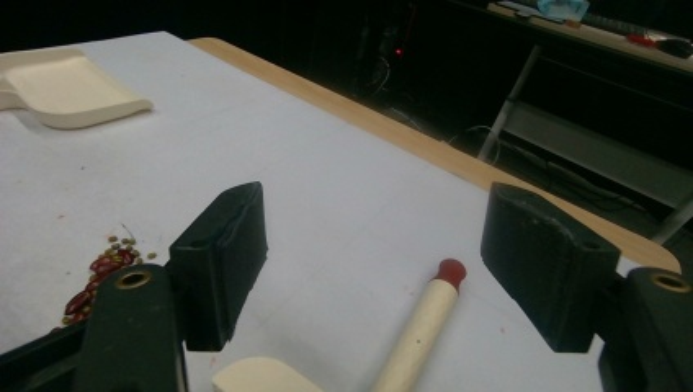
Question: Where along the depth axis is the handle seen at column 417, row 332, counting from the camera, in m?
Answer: It's roughly 0.24 metres from the lens.

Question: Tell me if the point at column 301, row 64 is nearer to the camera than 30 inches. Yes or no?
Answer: no

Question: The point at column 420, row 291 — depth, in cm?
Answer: Looks like 28 centimetres.

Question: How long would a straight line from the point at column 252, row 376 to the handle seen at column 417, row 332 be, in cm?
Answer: About 11 centimetres, straight-line.

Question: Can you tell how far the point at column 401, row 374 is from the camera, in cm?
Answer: Maybe 22 centimetres.

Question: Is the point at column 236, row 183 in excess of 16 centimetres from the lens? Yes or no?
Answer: yes

